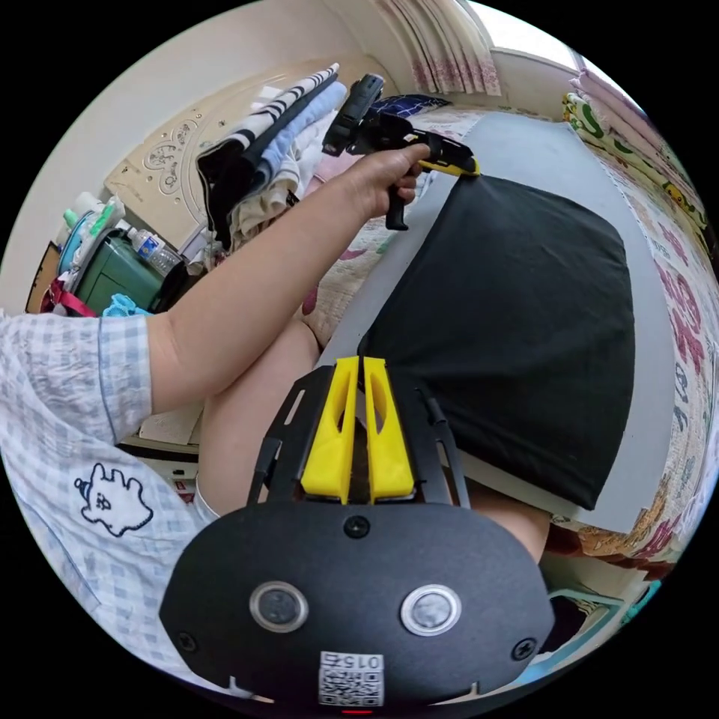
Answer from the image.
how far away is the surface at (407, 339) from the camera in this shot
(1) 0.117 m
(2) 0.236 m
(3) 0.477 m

(2) 0.236 m

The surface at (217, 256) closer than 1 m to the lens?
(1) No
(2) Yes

(2) Yes

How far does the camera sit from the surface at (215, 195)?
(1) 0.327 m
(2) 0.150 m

(1) 0.327 m

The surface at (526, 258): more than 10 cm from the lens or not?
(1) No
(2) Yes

(2) Yes

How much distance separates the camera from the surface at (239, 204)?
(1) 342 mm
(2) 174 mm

(1) 342 mm

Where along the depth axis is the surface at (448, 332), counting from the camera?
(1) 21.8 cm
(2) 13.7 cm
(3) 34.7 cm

(1) 21.8 cm

